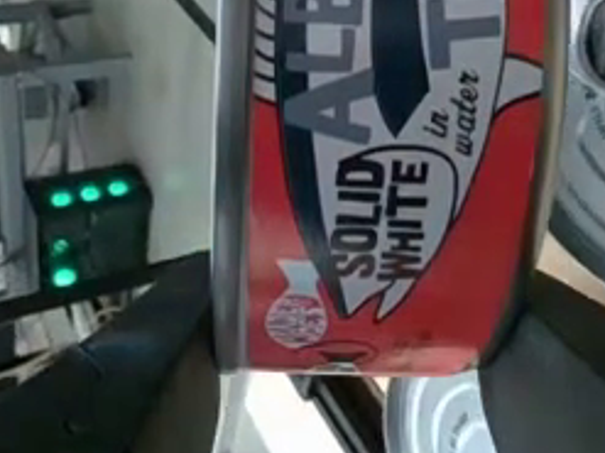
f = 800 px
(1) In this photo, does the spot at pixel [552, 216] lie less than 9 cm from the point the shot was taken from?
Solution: nope
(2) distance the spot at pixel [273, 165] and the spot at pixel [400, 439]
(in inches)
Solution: My estimate is 6.6 in.
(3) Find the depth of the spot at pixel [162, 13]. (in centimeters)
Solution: Estimated at 265.0 cm.
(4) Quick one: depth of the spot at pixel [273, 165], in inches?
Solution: About 3.2 in from the camera.
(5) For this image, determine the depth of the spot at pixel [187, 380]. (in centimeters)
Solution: Roughly 8.5 cm from the viewpoint.
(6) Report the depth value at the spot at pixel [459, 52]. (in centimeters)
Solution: The depth is 7.8 cm.
